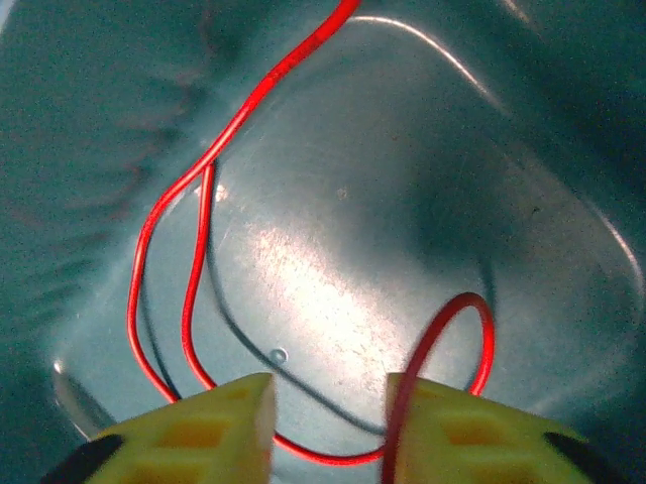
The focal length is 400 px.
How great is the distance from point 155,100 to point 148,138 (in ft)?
0.047

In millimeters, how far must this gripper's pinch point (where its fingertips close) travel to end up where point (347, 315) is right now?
37

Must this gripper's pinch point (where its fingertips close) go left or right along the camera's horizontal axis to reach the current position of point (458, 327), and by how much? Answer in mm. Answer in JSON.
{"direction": "right", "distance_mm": 39}

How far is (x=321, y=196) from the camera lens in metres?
0.118

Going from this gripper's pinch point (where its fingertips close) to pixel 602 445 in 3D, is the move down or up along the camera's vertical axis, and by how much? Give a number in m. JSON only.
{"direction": "down", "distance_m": 0.019}

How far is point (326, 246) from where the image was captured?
12.3 cm

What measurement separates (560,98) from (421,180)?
0.037 m

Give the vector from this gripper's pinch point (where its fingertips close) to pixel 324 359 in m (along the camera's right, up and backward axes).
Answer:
(-0.001, -0.004, -0.042)

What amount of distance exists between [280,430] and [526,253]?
0.107 metres

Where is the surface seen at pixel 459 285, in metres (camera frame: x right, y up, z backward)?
(0.039, -0.012, -0.114)

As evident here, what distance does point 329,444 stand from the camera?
14.4cm

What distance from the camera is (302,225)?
123mm

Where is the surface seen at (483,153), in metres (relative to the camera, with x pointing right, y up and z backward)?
(0.041, 0.024, -0.102)

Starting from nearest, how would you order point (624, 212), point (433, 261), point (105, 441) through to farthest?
point (105, 441), point (624, 212), point (433, 261)

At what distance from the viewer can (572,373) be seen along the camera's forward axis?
11.2 cm

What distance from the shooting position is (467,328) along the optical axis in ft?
0.385

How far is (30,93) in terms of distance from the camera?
0.070 metres

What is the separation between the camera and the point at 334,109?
0.109 m

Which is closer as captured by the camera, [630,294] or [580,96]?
[580,96]

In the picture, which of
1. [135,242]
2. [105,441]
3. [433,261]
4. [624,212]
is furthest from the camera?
[135,242]

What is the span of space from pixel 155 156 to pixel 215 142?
0.018 m

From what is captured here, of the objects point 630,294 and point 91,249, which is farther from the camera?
point 91,249

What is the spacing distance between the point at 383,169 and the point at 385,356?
6.0 cm

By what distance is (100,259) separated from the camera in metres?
0.138

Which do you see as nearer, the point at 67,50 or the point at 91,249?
the point at 67,50

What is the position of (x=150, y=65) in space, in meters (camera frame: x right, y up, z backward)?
(-0.038, 0.040, -0.086)

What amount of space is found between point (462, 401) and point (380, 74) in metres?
0.080
